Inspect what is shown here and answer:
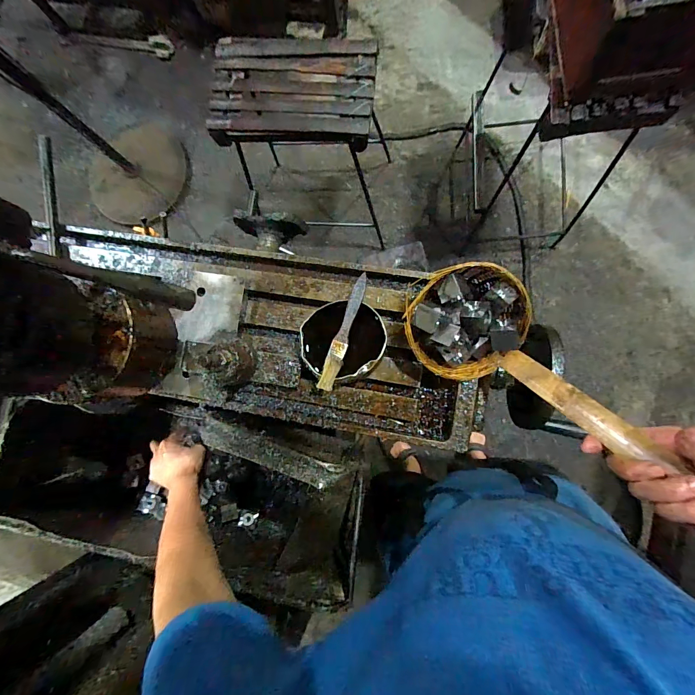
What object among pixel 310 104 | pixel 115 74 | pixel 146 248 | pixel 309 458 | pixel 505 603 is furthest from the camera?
pixel 115 74

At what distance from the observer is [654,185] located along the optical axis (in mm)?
1277

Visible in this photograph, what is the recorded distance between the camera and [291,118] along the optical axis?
868 mm

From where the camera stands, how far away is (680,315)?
1251 millimetres

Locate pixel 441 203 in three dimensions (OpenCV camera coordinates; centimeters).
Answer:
(38.1, -58.2, 140.9)

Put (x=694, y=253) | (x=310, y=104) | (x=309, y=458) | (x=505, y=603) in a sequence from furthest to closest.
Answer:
1. (x=694, y=253)
2. (x=310, y=104)
3. (x=309, y=458)
4. (x=505, y=603)

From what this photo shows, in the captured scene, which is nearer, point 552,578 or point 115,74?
point 552,578

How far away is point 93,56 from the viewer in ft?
5.637

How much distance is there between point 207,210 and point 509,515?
169.3cm

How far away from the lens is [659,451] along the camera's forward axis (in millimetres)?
300

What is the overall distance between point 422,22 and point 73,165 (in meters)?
1.780

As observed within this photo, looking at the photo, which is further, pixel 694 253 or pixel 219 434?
pixel 694 253

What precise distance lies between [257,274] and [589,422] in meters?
0.445

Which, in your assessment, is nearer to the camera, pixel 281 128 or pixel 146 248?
pixel 146 248

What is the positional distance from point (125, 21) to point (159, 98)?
487mm

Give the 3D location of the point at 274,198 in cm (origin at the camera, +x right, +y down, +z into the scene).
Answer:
(-31.2, -63.3, 148.0)

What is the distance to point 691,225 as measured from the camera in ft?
4.170

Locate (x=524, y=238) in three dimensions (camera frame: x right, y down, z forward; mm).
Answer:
(664, -409, 1303)

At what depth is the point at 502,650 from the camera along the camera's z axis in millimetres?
225

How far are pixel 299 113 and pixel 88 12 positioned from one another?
68.82 inches

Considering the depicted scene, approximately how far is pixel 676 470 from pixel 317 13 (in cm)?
172.0

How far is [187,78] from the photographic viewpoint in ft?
5.242

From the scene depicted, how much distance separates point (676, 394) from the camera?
4.001 ft
